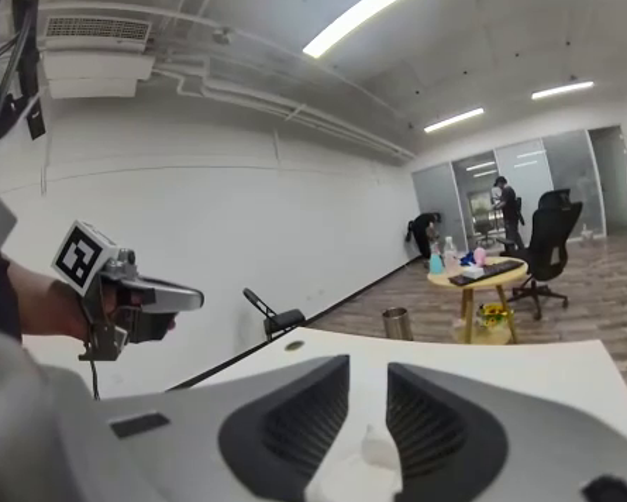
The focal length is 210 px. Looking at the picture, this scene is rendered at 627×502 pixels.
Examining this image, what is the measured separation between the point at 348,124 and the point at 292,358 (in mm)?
3388

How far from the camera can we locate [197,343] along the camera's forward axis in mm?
2016

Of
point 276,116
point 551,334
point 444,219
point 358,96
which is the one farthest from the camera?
point 444,219

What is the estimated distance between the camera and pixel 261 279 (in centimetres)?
254.7

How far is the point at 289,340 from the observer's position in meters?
0.718

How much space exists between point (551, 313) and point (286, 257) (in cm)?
298.9

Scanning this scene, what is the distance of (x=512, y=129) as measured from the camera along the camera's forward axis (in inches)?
112.15

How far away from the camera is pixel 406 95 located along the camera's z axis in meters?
3.494

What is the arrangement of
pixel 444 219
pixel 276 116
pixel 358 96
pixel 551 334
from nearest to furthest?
pixel 551 334 → pixel 276 116 → pixel 358 96 → pixel 444 219

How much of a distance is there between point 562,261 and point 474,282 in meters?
1.288

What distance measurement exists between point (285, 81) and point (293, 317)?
3.269 metres

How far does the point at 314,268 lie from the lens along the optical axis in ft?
10.001

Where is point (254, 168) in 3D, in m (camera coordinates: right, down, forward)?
(-0.777, -1.036, 2.651)

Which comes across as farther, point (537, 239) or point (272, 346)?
point (537, 239)

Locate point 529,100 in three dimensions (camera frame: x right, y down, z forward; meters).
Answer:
(4.216, -3.255, 2.359)

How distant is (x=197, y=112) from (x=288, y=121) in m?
1.331

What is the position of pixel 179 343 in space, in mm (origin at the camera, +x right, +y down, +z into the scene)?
(-1342, 875, 1909)

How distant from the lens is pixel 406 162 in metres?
5.014

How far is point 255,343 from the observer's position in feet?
7.796

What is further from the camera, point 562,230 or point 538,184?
point 538,184

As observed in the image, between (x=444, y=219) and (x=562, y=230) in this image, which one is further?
(x=444, y=219)

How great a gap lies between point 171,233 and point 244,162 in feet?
3.923

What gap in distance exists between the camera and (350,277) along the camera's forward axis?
3.471 metres
